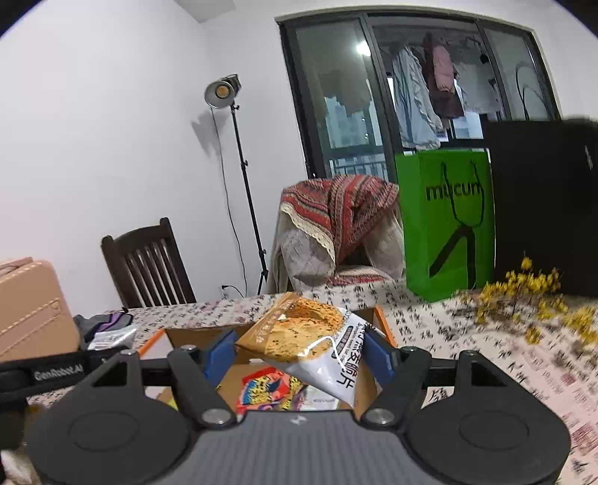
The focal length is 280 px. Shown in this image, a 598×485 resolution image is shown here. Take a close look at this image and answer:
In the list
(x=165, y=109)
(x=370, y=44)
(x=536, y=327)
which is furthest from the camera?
(x=370, y=44)

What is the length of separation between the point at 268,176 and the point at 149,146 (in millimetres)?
805

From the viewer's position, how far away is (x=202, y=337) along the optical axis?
15.33 inches

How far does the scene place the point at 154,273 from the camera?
3.310ft

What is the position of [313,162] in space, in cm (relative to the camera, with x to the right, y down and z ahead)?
(9.2, -73.3, 181.2)

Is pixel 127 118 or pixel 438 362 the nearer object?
pixel 438 362

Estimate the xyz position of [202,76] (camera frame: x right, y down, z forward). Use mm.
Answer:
(-687, -1362, 1523)

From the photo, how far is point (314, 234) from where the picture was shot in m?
1.05

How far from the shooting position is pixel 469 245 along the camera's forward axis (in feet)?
1.44

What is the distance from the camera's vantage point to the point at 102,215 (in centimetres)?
77.9

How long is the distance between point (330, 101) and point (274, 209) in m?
0.91

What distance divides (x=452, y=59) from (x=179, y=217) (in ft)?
9.37

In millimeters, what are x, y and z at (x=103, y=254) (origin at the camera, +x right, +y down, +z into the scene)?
(-669, -51, 777)

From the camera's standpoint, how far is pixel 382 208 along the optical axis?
102.3 centimetres

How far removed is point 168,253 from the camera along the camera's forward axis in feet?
3.69

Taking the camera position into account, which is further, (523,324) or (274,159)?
(274,159)

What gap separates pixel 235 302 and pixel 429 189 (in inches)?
18.94

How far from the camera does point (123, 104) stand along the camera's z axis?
33.73 inches

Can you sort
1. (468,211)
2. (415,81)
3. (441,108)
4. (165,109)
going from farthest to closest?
1. (441,108)
2. (415,81)
3. (165,109)
4. (468,211)

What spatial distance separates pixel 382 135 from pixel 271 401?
1942 mm

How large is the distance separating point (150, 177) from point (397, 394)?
1306 millimetres

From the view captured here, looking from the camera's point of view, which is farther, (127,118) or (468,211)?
(127,118)

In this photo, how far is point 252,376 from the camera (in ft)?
1.04
